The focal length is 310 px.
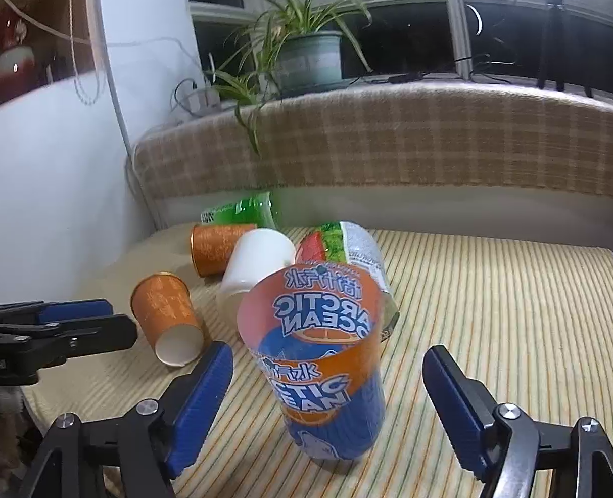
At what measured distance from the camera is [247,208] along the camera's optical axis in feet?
1.475

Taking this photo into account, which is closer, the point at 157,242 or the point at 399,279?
the point at 399,279

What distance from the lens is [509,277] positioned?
0.957 feet

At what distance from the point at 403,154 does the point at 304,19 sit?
0.324 metres

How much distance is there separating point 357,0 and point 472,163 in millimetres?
265

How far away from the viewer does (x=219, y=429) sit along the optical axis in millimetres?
210

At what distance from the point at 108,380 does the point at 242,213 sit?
293 millimetres

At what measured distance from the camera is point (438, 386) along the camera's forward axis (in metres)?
0.093

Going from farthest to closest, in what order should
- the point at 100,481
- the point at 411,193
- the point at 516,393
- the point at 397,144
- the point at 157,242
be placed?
the point at 157,242 > the point at 411,193 > the point at 397,144 > the point at 516,393 > the point at 100,481

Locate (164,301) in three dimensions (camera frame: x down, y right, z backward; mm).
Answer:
(50, -138, -279)

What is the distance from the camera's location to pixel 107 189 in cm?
55.5

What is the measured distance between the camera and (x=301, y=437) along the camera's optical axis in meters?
0.152

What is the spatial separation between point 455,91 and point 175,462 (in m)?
0.415

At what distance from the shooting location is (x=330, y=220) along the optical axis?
0.487 m

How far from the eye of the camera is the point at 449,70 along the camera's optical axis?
34.99 inches

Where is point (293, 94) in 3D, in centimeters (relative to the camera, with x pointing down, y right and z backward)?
(-26.5, -2.5, -48.7)

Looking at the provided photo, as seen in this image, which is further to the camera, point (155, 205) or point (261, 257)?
point (155, 205)

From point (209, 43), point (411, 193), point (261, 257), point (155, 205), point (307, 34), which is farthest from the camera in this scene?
point (209, 43)

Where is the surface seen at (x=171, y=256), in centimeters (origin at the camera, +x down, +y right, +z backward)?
(1.0, -23.1, -49.7)

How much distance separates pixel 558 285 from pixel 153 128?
31.70 inches

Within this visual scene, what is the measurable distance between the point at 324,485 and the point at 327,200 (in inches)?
15.23

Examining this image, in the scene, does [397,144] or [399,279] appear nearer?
[399,279]

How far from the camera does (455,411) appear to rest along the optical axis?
7.8 centimetres
